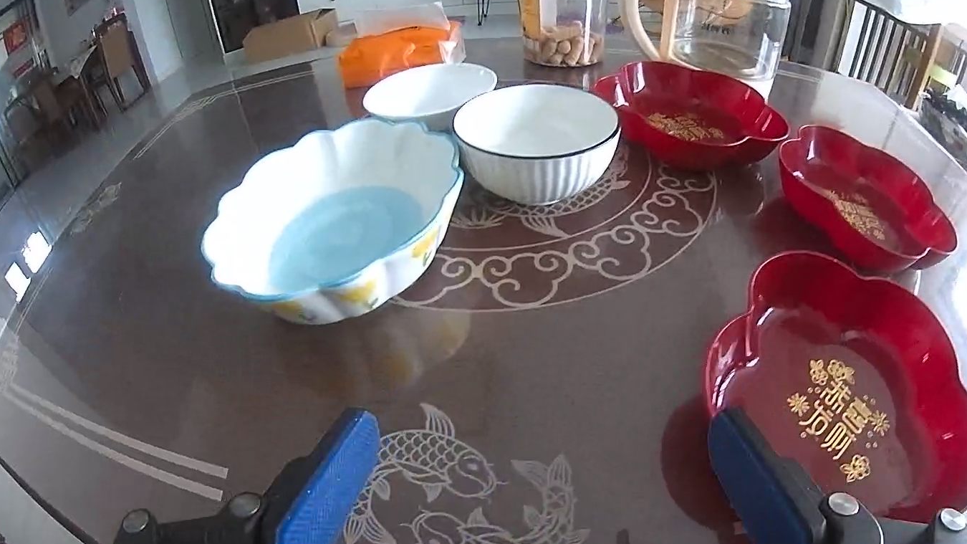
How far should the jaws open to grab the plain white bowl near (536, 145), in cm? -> 9.7 centimetres.
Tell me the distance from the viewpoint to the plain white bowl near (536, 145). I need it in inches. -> 12.5 inches.
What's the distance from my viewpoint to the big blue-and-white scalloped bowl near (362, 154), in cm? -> 30.8 centimetres.
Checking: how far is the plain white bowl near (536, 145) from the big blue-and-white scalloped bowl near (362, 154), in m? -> 0.135 metres.
